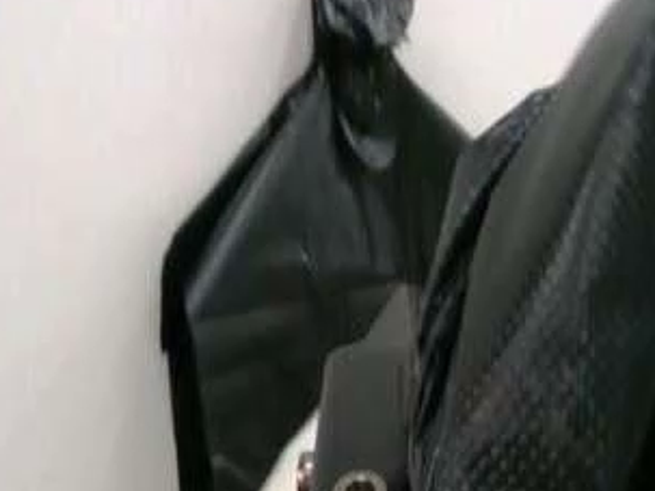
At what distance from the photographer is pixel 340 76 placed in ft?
1.596

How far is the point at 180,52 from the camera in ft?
1.493

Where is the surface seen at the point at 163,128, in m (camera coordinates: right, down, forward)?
(-0.099, -0.053, 0.445)

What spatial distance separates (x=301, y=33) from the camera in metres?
0.502

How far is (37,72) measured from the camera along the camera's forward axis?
410mm

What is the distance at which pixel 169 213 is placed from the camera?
443 mm

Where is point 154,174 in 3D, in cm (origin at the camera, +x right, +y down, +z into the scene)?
(-10.4, -3.2, 43.9)

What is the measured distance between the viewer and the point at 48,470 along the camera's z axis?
39.5 centimetres

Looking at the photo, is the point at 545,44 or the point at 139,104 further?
the point at 545,44

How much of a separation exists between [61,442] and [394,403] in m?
0.335

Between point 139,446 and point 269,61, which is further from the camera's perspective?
point 269,61

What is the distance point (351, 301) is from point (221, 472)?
0.402ft

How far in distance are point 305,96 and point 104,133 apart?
0.130m

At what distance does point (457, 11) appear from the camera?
57.9cm

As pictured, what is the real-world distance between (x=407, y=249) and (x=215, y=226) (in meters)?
0.141

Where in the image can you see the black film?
(515,463)

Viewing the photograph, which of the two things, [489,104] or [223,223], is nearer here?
[223,223]

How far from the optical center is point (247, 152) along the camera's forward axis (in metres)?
0.466
